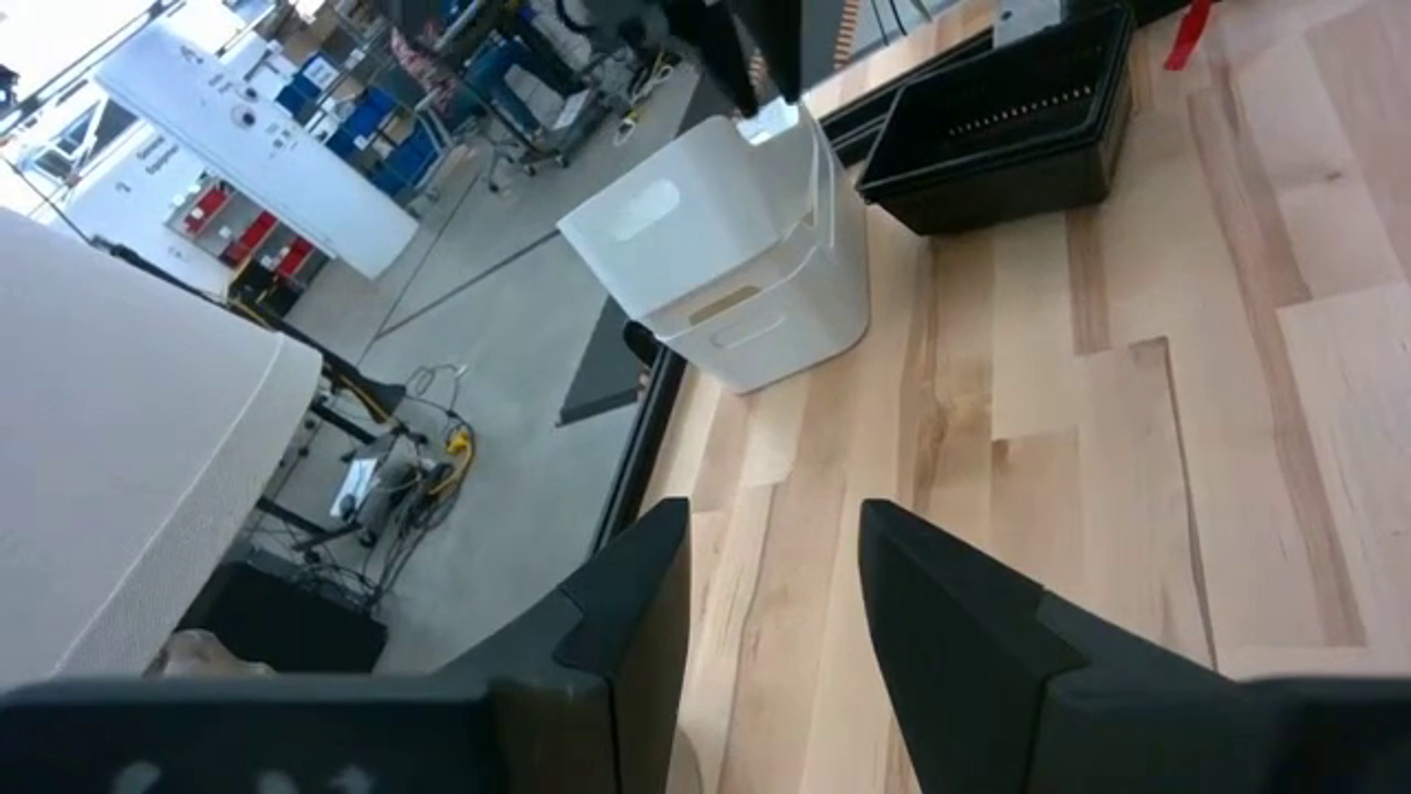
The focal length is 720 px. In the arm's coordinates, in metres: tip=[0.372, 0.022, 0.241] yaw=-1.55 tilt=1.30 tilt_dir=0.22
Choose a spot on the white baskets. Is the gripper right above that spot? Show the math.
White baskets: pixel (728, 252)
Going straight down, the gripper lands: below the image
Offset right in the image ≈ -0.072 m
Offset up in the image ≈ 0.329 m
Image right, in the arm's axes = (cos(yaw), sin(yaw)) = (cos(-1.55), sin(-1.55)) = (0.021, -1.000)
Image up, in the arm's axes = (-sin(yaw), cos(yaw)) = (1.000, 0.021)
Move = offset right * image right + offset up * image up = -0.072 * (0.021, -1.000) + 0.329 * (1.000, 0.021) = (0.327, 0.079) m
Target = tip + move = (0.372, 0.022) + (0.327, 0.079) = (0.699, 0.101) m
Distance to move = sqrt(0.327^2 + 0.079^2) = 0.336 m
Lined up (within 0.02 m)? 0.336 >= 0.02, so no
